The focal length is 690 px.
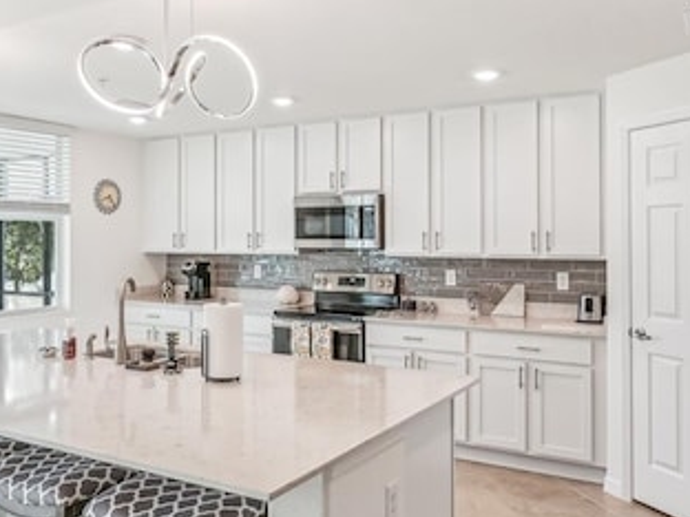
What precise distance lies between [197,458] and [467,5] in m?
1.99

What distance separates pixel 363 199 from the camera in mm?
4864

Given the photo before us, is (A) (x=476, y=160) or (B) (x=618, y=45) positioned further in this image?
(A) (x=476, y=160)

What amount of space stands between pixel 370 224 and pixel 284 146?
39.8 inches

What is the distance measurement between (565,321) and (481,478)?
113 centimetres

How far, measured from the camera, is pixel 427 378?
2572mm

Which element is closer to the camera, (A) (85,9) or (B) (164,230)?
(A) (85,9)

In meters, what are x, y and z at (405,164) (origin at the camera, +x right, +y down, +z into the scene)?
(0.42, -0.65, 4.78)

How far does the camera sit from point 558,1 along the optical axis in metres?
2.65

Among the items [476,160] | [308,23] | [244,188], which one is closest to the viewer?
[308,23]

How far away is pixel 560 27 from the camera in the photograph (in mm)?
2967

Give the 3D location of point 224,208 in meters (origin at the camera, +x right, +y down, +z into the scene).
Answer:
(-0.99, -0.41, 5.63)

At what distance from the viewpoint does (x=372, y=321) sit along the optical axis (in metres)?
4.63

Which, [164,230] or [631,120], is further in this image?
[164,230]

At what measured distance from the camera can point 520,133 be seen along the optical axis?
4.39 m

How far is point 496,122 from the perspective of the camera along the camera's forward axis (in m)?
4.47

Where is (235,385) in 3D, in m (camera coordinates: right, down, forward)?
(-0.39, 0.46, 2.46)

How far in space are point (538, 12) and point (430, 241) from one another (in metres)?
2.12

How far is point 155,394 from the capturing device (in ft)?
7.63

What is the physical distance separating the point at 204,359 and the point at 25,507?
0.75m

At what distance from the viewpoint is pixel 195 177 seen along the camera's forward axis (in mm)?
5773

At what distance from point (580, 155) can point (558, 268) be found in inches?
30.6

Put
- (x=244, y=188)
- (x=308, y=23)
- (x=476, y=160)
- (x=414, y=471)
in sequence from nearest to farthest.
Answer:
(x=414, y=471), (x=308, y=23), (x=476, y=160), (x=244, y=188)
